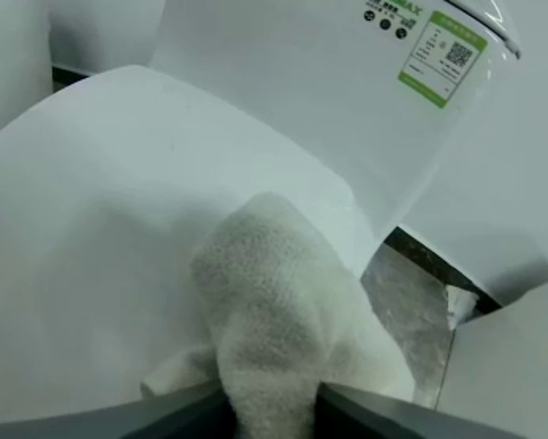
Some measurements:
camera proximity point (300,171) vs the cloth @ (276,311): cloth @ (276,311)
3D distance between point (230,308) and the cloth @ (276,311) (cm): 2.0
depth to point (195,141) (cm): 17.4
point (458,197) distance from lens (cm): 55.0
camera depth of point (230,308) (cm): 9.5
